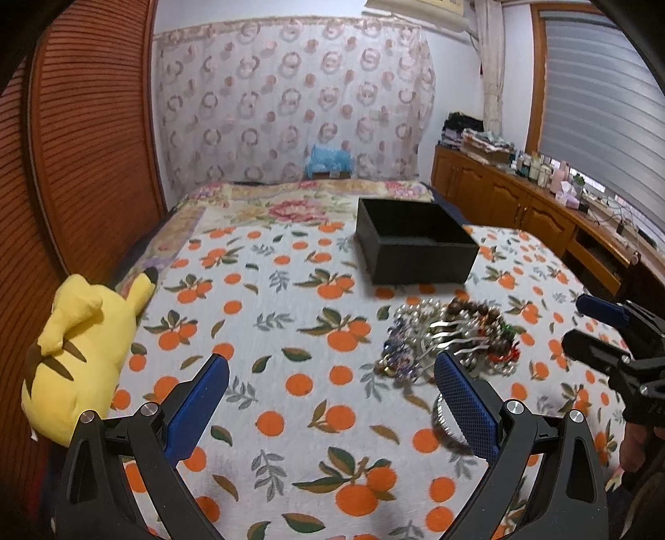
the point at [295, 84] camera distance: 60.3 inches
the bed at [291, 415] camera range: 6.7 inches
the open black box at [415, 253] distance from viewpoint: 10.3 inches
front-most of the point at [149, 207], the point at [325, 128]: the point at [149, 207]
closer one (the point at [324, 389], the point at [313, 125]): the point at [324, 389]
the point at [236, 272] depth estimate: 11.8 inches
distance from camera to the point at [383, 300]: 10.7 inches
